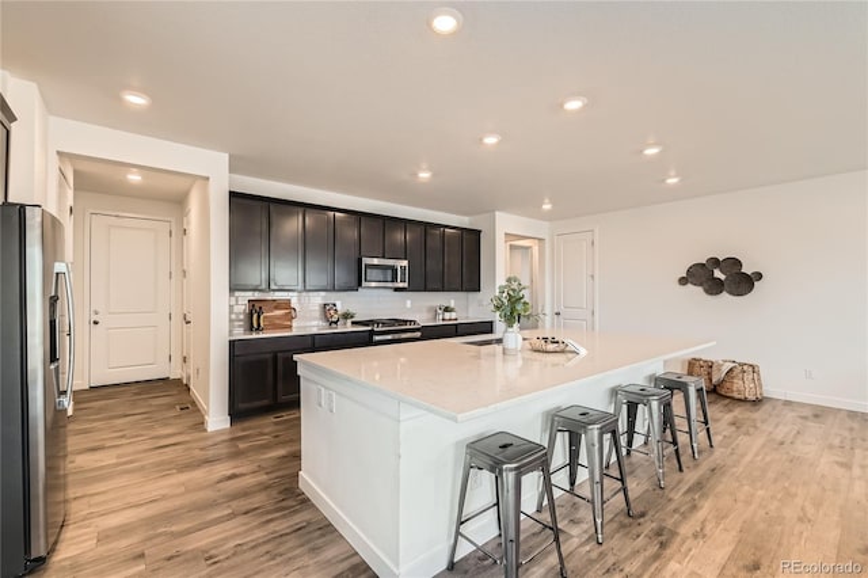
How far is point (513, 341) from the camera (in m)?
2.65
